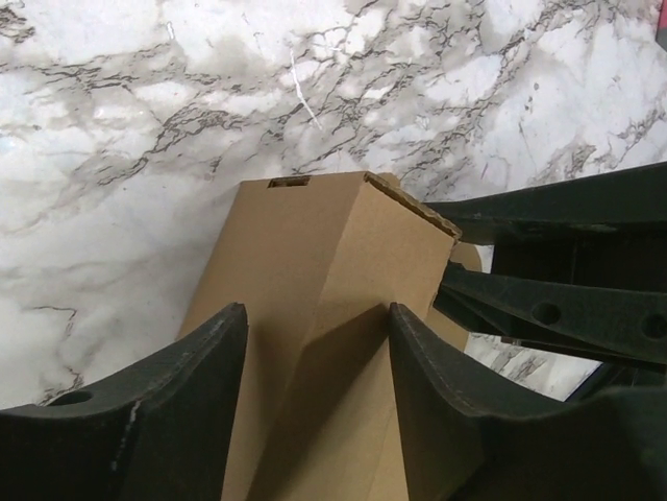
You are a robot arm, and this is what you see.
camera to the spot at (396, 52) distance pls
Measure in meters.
Maybe 0.253 m.

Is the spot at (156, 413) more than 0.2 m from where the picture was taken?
no

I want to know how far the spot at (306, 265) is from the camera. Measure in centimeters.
The depth is 14.3 cm.

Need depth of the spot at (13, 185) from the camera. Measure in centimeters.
Close to 16.2 cm.

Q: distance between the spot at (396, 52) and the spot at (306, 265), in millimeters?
It comes to 166 mm.

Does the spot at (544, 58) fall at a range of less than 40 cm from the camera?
yes

